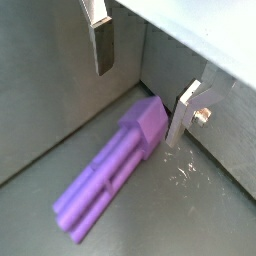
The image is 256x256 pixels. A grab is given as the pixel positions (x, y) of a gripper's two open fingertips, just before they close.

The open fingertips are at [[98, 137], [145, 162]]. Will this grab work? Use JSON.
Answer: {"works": true}

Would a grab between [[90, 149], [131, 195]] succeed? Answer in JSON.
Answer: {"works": true}

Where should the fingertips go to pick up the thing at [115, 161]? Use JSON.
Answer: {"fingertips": [[99, 145], [131, 186]]}

